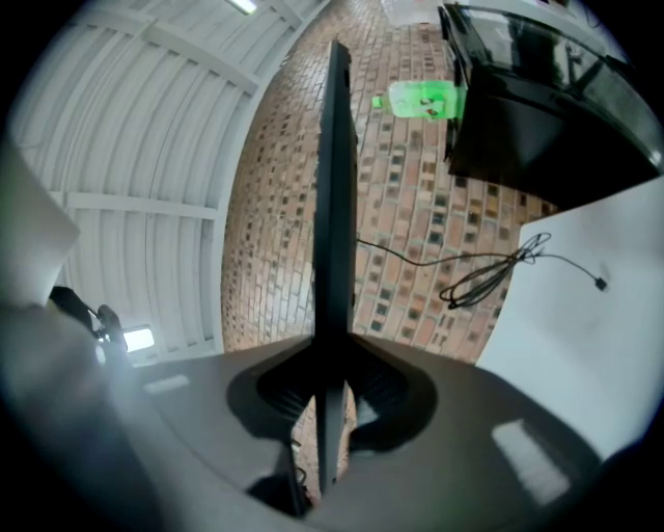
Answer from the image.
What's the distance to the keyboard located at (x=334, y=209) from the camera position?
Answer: 87 millimeters
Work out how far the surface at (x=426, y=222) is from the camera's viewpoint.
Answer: 499 millimeters
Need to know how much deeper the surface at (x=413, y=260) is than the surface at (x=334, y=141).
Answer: 439 millimeters
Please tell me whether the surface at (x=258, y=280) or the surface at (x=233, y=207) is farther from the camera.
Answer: the surface at (x=233, y=207)
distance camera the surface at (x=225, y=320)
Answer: 1227 millimeters
